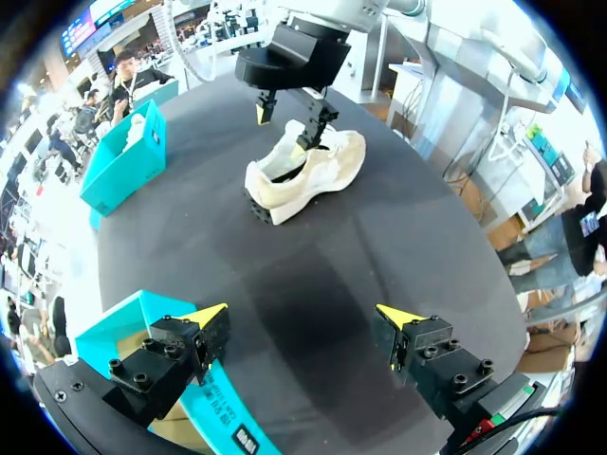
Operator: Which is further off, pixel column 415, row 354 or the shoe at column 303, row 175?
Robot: The shoe at column 303, row 175.
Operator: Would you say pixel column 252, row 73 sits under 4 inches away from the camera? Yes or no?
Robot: No.
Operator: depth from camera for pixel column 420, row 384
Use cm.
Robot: 4.9 centimetres.
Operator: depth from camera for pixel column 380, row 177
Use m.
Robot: 0.421 metres.
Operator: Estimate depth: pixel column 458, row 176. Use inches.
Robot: 29.2 inches.
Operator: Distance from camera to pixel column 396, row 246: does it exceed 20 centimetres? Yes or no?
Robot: Yes.
